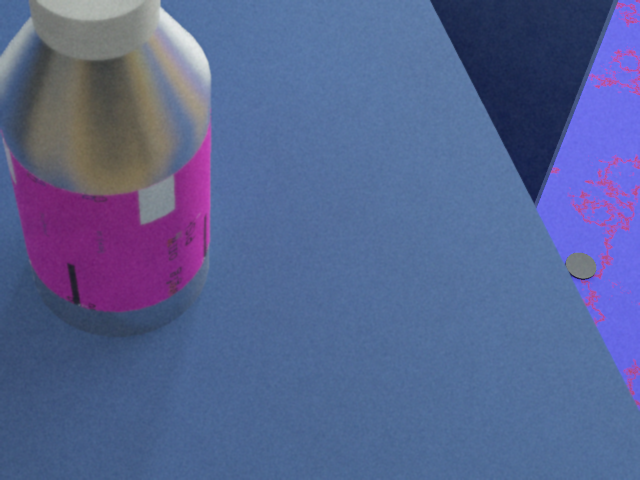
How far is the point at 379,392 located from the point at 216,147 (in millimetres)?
103

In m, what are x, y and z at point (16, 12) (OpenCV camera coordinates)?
(-0.108, -0.081, 0.431)

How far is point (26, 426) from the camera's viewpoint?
0.34 meters

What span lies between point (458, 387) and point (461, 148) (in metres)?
0.09

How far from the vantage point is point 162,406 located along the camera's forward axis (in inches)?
13.81

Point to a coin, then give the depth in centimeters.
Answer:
[581,266], 92.1 centimeters

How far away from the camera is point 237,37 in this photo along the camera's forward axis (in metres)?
0.43

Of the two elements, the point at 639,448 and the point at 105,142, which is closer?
the point at 105,142

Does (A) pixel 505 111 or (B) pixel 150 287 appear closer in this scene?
(B) pixel 150 287

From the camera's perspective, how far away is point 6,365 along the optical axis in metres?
0.35

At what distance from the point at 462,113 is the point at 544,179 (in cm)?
34.5

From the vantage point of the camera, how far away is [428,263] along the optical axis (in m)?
0.39

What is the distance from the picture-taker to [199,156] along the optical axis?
31.5 cm

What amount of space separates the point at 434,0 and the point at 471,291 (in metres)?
0.35

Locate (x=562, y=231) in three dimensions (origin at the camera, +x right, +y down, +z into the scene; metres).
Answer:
(0.188, -0.007, 0.940)

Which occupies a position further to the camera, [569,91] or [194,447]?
[569,91]

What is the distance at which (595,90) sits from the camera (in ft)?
3.36

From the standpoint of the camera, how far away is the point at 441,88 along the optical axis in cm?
42.7
